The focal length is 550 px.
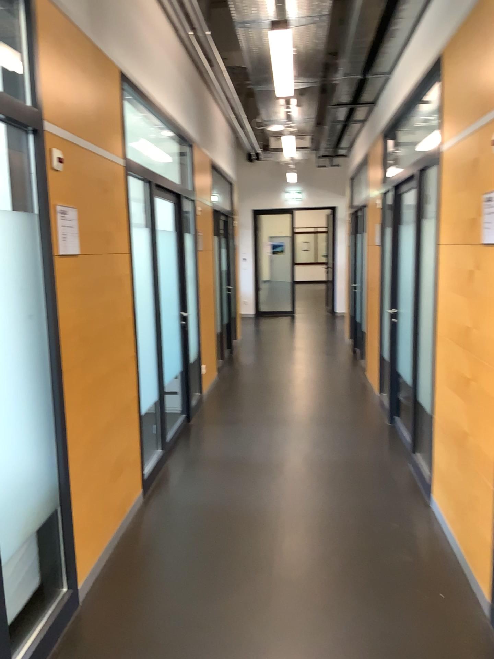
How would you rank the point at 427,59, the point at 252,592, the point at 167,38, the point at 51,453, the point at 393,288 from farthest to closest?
the point at 393,288 → the point at 167,38 → the point at 427,59 → the point at 252,592 → the point at 51,453

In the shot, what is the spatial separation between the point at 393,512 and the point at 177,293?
8.02 feet

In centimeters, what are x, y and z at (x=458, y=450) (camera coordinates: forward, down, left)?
(272, 64, -105)

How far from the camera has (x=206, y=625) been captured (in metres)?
2.32

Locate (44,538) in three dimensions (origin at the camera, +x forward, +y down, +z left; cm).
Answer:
(241, 95, 89)

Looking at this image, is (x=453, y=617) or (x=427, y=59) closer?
(x=453, y=617)

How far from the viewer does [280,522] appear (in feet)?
10.3

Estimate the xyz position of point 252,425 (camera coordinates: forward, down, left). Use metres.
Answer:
(4.88, 0.91, -0.06)

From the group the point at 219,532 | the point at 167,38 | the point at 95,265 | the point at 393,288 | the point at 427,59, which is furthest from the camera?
the point at 393,288

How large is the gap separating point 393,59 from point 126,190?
2416 mm

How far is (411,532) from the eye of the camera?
2979 millimetres

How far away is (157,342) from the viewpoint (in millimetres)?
3990

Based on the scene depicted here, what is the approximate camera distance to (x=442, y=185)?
9.63 feet

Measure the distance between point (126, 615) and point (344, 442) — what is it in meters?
2.38

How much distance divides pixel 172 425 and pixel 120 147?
87.4 inches

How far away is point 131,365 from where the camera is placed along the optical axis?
3309mm

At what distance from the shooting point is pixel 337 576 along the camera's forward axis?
8.58 ft

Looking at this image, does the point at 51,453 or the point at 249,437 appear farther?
the point at 249,437

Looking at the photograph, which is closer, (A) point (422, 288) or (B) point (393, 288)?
(A) point (422, 288)

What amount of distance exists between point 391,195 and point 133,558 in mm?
3683

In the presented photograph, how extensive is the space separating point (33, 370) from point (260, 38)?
11.6 feet

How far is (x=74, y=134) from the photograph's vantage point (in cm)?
249

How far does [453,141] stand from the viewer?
2756 mm
